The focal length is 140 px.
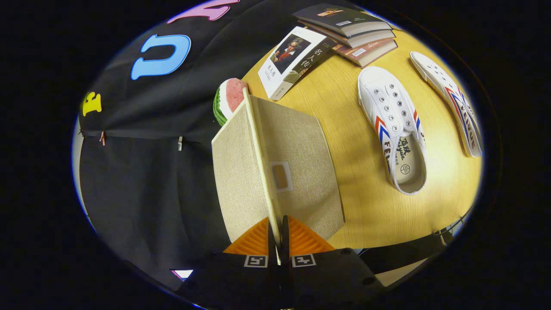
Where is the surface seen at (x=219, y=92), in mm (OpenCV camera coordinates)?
(-231, -300, 451)

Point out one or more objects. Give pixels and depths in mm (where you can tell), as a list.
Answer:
- wooden desk (344, 107): 260 mm
- lid (301, 168): 198 mm
- watermelon slice (230, 98): 429 mm
- box (241, 172)

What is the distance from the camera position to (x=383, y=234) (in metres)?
0.192

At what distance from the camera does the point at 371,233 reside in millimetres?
214

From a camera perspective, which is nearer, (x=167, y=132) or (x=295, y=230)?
(x=295, y=230)

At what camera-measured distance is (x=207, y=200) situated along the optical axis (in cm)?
88.3

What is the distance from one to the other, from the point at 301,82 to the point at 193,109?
0.788 meters

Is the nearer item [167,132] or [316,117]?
[316,117]

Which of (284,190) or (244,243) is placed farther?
(284,190)

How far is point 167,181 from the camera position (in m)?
0.740

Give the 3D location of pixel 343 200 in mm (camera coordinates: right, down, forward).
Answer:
(139, 100, 275)

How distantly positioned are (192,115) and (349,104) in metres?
0.974

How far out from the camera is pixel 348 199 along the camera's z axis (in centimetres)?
26.7

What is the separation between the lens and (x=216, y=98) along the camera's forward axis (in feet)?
1.517

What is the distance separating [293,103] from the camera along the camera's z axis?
14.39 inches

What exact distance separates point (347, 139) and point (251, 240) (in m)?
0.265

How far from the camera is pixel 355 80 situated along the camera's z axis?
22.7cm

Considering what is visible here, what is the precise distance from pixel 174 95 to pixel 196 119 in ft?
0.983
